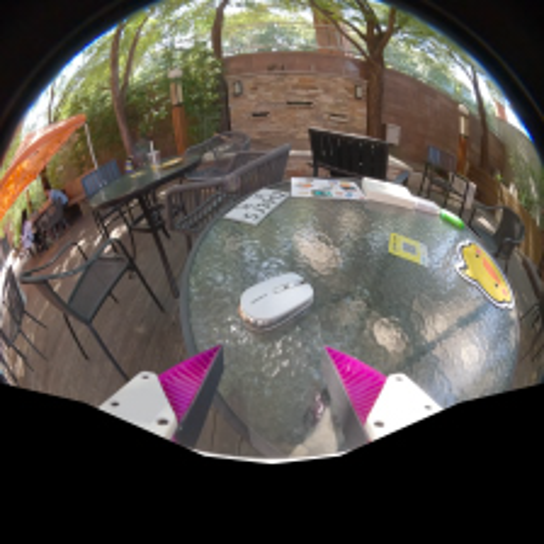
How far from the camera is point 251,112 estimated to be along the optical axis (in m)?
3.142

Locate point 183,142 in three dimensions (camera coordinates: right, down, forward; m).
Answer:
(-1.433, -2.080, 2.729)

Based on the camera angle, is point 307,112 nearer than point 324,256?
No

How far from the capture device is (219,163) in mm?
2028

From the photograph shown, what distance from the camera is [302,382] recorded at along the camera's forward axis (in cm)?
20.0

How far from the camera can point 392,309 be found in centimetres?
26.1

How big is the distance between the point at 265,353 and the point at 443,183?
286.2cm

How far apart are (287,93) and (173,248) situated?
3449mm

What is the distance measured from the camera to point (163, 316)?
1.153 metres

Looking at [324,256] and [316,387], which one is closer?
[316,387]

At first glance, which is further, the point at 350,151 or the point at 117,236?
the point at 117,236

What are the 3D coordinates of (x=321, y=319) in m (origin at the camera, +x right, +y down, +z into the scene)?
(0.062, 0.061, 0.260)

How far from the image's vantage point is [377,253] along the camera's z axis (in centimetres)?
35.1

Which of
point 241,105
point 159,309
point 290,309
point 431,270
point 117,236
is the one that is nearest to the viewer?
point 290,309

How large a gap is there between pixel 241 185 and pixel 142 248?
143.7 cm

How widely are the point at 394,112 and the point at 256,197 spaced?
4706 mm

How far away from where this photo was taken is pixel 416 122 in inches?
112.73

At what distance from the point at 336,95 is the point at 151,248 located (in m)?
3.944

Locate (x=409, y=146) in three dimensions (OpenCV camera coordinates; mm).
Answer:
(3048, -2770, 3335)

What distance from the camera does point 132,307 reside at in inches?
47.39

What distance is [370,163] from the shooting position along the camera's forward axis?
35.36 inches

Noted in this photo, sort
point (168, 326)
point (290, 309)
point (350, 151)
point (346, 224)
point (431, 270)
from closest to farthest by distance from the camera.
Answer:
point (290, 309) < point (431, 270) < point (346, 224) < point (350, 151) < point (168, 326)

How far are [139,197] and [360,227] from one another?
1044 millimetres
